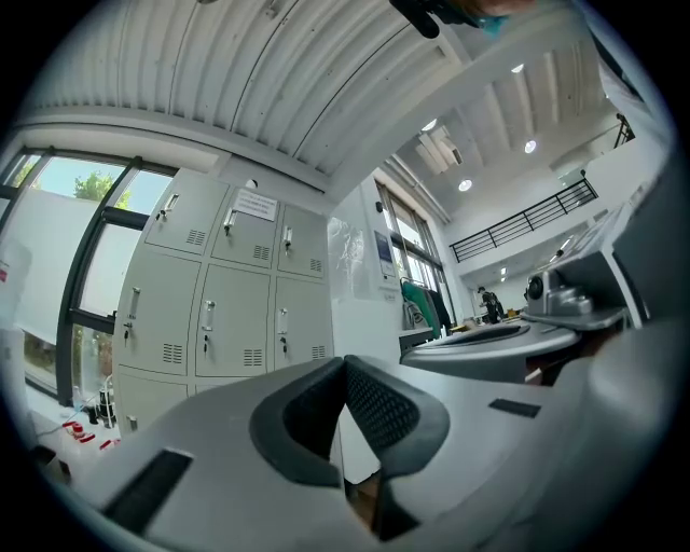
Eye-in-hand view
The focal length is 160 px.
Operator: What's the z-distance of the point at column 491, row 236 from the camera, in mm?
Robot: The depth is 4464mm.
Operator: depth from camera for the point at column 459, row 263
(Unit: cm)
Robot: It's roughly 524.0cm from the lens.
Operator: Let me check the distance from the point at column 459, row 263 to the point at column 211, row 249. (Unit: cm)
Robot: Estimated: 673.1cm.
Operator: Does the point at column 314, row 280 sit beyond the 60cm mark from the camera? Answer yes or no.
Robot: Yes.
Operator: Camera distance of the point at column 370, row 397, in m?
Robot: 0.071m from the camera.
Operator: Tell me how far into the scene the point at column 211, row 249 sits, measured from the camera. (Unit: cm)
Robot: Depth: 55.6cm.
